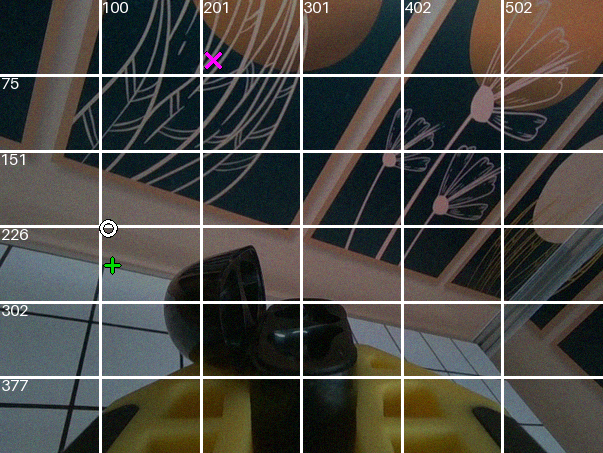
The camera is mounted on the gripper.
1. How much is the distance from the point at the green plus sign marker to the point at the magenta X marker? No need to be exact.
292 millimetres.
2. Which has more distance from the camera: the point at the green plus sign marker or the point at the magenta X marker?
The point at the green plus sign marker.
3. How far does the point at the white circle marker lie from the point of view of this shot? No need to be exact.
494 millimetres.
